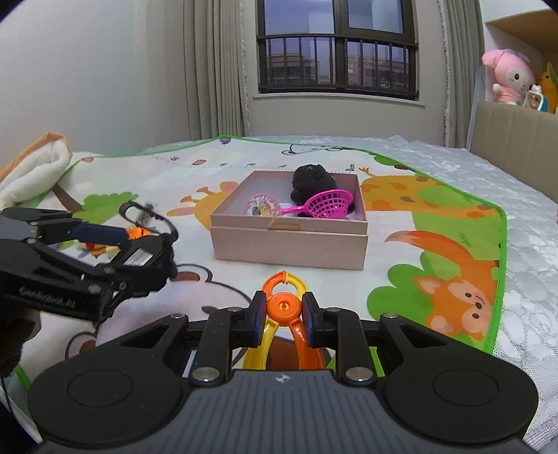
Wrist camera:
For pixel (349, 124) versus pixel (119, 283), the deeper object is pixel (349, 124).
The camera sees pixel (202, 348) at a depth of 0.067 m.
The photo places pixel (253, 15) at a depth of 1.602 m.
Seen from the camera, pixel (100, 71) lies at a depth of 0.867 m.
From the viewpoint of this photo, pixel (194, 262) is 0.344 m away.
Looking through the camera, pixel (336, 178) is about 0.445 m away.
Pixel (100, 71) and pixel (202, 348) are 1.485 m apart.
